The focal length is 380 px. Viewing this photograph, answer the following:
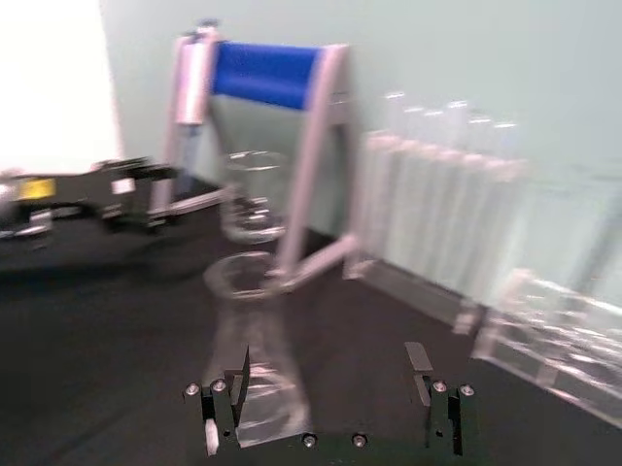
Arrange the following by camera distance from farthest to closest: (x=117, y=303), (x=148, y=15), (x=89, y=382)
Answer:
(x=148, y=15)
(x=117, y=303)
(x=89, y=382)

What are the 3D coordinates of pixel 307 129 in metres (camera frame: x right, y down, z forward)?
(-0.001, -0.111, 0.410)

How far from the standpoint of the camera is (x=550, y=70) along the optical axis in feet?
1.123

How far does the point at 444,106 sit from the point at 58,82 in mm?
925

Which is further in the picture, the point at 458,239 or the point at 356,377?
the point at 458,239

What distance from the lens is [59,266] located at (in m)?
0.480

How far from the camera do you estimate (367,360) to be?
36.7 cm

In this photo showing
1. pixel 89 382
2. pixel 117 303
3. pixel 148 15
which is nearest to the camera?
pixel 89 382

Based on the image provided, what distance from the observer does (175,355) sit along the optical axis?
36.0cm

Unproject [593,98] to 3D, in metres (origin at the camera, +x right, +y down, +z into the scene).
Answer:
(0.246, -0.117, 0.328)

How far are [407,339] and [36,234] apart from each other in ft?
1.228

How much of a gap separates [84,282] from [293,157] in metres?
0.340

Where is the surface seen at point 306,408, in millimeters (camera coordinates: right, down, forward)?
(-2, 146, 317)

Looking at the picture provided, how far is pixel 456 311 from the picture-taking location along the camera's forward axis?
438mm

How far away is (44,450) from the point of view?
272 millimetres

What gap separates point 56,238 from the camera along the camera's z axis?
54.0 centimetres

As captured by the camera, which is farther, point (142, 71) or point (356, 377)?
point (142, 71)

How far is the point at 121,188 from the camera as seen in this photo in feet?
1.279

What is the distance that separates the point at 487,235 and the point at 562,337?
0.127 metres

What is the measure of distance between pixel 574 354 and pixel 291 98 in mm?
396

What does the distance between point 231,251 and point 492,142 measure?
0.351m

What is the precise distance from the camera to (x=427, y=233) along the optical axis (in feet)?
1.580
